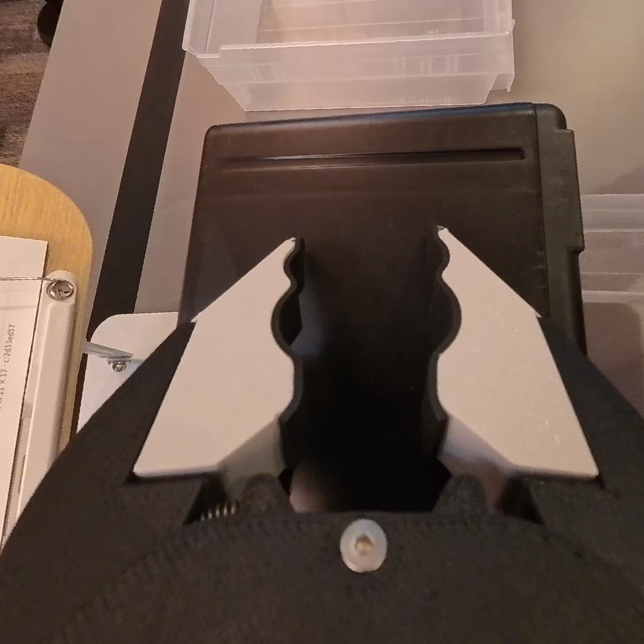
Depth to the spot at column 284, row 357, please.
8.5 cm.
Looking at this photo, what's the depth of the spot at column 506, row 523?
Its depth is about 5.2 cm.
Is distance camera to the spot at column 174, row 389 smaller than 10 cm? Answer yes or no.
yes
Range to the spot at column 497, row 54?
The spot at column 497, row 54 sits about 28.3 cm away.
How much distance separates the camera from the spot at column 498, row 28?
It's about 31.9 cm away.
